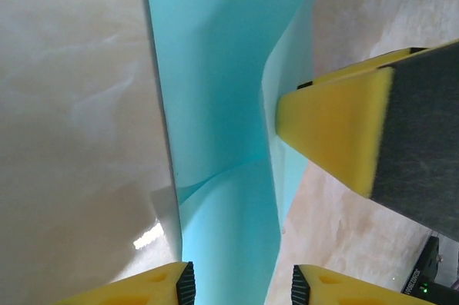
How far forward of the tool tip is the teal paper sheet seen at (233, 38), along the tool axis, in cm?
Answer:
Around 6.1 cm.
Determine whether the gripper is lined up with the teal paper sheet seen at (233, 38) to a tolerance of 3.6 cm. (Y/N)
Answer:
N.
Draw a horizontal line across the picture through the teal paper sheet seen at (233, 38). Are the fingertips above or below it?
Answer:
Below.
